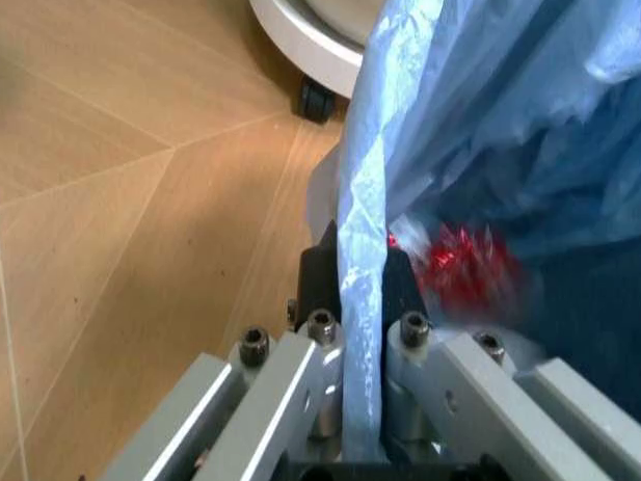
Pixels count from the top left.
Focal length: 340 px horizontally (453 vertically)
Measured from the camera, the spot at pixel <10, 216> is 14 in away.
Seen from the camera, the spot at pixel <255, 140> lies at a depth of 18 in.
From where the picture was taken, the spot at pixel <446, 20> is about 6 in away.
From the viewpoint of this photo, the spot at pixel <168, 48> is 19 in away.
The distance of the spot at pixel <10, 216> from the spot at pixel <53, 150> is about 3 in.
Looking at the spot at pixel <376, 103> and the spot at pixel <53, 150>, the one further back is the spot at pixel <53, 150>.
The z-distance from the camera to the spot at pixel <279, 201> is 17 in.
